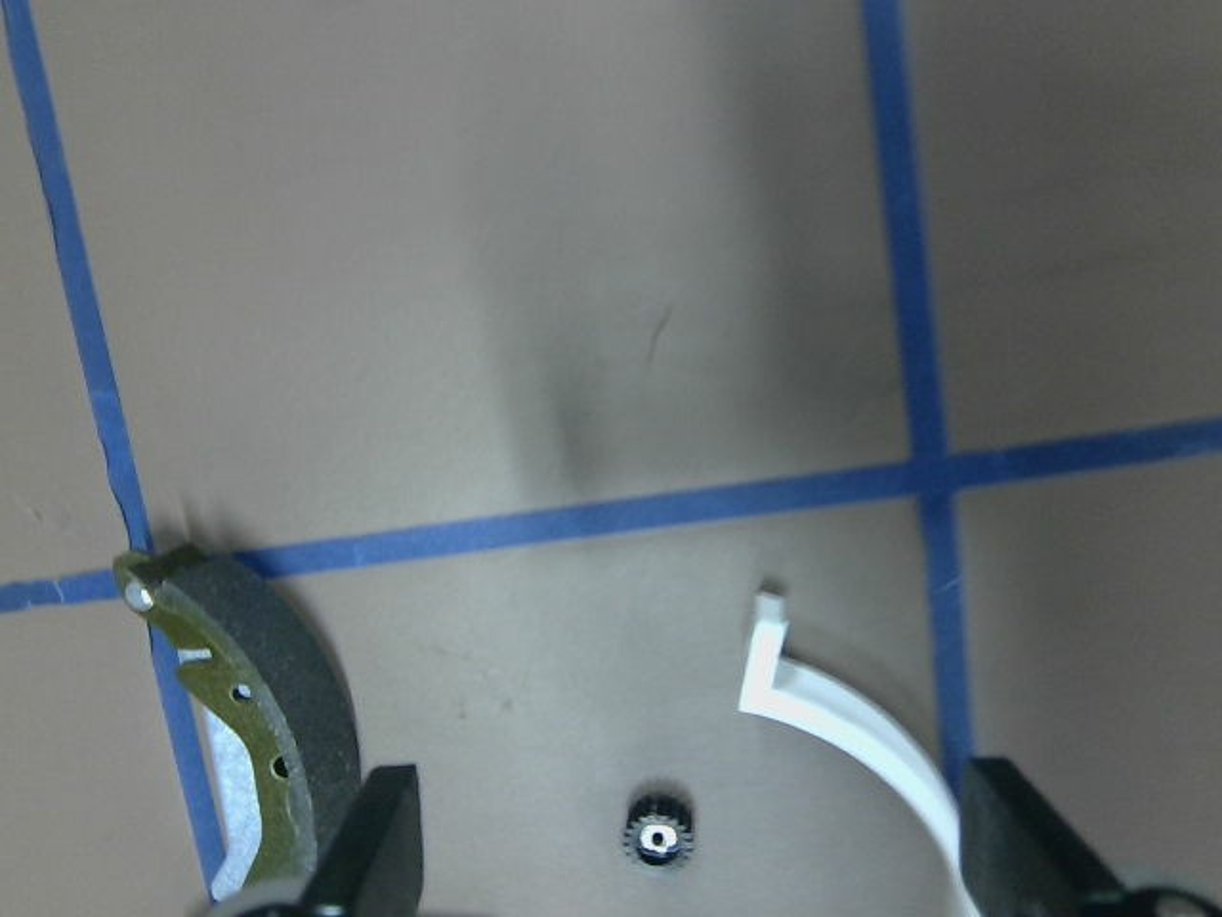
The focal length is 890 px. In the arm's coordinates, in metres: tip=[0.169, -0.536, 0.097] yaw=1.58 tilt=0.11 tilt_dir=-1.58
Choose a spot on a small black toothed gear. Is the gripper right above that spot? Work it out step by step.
Small black toothed gear: at (659, 839)
Spot straight below the gripper: (698, 617)
Offset right in the image: about -0.013 m
Offset up in the image: about -0.072 m
Image right, in the arm's axes = (cos(yaw), sin(yaw)) = (cos(1.58), sin(1.58)) = (-0.009, 1.000)
Image up, in the arm's axes = (-sin(yaw), cos(yaw)) = (-1.000, -0.009)
Move = offset right * image right + offset up * image up = -0.013 * (-0.009, 1.000) + (-0.072) * (-1.000, -0.009) = (0.072, -0.012) m
New position = tip + move = (0.169, -0.536) + (0.072, -0.012) = (0.241, -0.548) m
Distance to move = sqrt(0.072^2 + (-0.012)^2) = 0.073 m
Lined up (within 0.02 m)? 0.073 >= 0.02, so no
